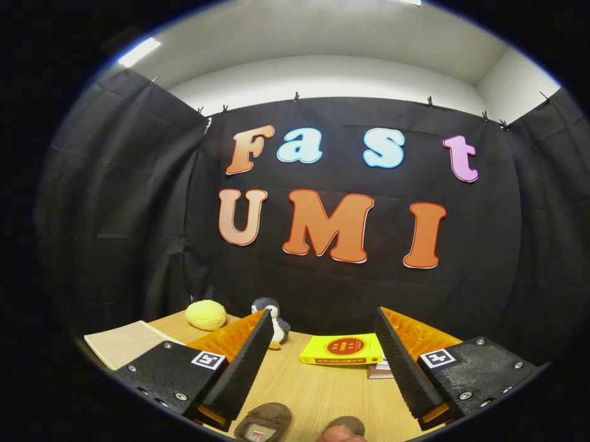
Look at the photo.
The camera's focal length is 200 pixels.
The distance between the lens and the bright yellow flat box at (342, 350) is 47 centimeters.
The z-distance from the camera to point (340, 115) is 91 centimeters.
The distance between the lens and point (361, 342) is 49 centimeters.
